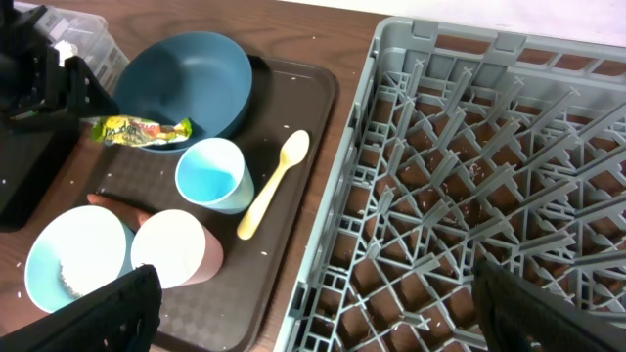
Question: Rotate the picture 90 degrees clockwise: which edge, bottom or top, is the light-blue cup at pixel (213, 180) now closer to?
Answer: top

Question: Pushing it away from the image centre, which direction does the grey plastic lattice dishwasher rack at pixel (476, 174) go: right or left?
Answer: right

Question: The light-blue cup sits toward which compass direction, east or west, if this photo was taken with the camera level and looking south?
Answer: east

